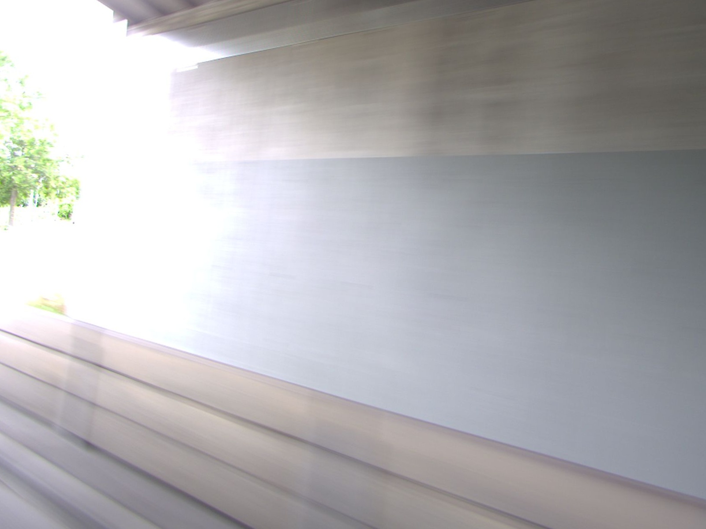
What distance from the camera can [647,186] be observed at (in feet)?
11.7

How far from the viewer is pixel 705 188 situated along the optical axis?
11.0 ft

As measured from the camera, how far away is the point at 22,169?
27.6 meters

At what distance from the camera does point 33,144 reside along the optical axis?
91.7 feet

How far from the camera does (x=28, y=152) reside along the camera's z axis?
27585 mm

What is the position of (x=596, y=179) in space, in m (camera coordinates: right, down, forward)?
(2.05, -0.69, 3.73)

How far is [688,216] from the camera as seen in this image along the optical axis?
3392 mm

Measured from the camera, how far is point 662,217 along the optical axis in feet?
11.4

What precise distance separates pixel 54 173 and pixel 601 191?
34.7 metres

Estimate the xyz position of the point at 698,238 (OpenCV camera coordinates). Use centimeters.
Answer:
(262, -18, 337)

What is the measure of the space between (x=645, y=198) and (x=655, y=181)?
0.46 ft

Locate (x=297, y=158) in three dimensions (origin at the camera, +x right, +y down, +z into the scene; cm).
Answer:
(-67, -121, 523)

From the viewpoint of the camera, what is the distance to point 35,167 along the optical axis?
31594mm

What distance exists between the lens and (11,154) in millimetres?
28605

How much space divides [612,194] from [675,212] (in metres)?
0.45
